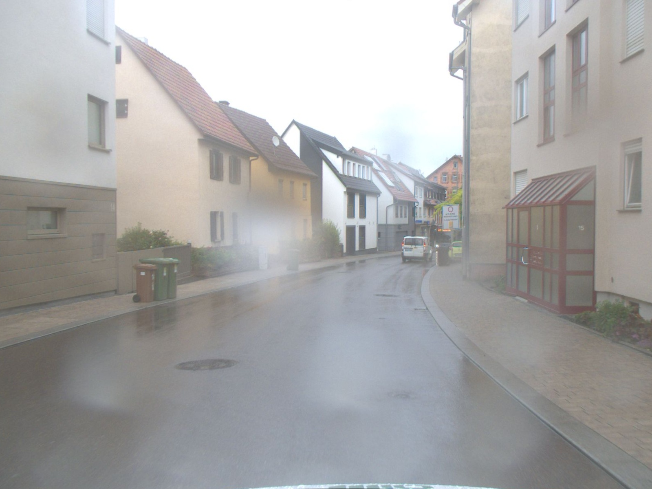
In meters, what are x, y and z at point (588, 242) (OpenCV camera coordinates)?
(5.30, -0.04, 13.12)

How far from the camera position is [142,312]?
17.0 metres

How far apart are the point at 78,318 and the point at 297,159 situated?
115 ft

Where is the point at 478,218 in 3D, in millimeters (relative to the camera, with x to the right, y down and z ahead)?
(6077, -1005, 26004)

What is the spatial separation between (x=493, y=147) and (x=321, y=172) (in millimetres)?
31858

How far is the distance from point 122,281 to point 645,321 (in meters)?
14.6

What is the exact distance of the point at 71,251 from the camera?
1629 centimetres

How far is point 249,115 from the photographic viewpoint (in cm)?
4630

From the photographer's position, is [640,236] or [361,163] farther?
[361,163]

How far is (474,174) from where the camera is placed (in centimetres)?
2596

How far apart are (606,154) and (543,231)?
246cm

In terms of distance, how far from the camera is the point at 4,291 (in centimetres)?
1353

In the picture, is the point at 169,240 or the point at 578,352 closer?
the point at 578,352

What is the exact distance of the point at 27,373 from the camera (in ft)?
46.6

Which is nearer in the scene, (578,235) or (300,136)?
(578,235)

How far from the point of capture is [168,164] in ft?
93.2

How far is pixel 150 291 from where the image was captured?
16.9 m

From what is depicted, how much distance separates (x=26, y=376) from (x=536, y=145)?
13.4m

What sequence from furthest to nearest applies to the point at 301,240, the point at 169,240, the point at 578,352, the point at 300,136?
the point at 300,136 → the point at 301,240 → the point at 169,240 → the point at 578,352

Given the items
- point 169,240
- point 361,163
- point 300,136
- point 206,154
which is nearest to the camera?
point 169,240

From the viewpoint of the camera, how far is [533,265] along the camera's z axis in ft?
50.4

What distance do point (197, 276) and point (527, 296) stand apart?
14226mm

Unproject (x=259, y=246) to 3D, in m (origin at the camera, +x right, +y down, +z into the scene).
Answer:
(-3.44, 0.10, 34.29)
